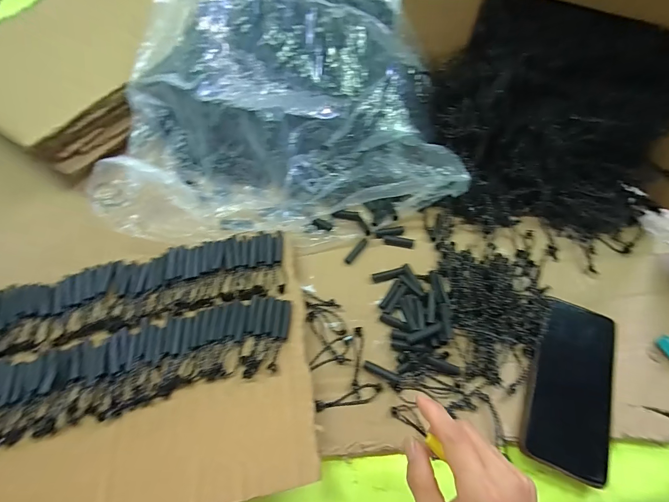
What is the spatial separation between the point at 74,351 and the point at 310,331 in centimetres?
22.7

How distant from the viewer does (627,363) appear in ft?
1.05

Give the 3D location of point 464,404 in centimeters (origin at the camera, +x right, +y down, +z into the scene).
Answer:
(12.4, 14.6, 30.9)

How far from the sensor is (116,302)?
362mm

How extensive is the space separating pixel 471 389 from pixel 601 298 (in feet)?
0.62

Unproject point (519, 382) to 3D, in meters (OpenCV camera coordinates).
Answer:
(0.184, 0.130, 0.318)

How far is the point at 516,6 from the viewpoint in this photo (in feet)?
1.22

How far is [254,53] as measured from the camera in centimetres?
45.0

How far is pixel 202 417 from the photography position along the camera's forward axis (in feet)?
1.02

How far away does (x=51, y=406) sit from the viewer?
320mm

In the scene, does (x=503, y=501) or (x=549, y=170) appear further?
(x=549, y=170)

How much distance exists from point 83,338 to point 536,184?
0.52m

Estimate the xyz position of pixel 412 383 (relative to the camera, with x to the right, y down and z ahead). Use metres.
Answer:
(0.078, 0.132, 0.327)

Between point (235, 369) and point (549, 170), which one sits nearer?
point (235, 369)

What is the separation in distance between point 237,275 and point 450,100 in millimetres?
330

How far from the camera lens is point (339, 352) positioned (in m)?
0.34

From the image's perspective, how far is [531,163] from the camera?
38.5 centimetres

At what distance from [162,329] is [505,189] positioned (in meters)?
0.42

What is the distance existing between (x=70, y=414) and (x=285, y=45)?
1.539 ft

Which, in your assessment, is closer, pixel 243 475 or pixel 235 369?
pixel 243 475

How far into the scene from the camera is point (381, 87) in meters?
0.38

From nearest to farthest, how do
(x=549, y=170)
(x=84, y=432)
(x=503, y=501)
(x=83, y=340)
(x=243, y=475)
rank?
(x=503, y=501)
(x=243, y=475)
(x=84, y=432)
(x=83, y=340)
(x=549, y=170)

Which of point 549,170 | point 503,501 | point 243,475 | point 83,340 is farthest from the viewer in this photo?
point 549,170
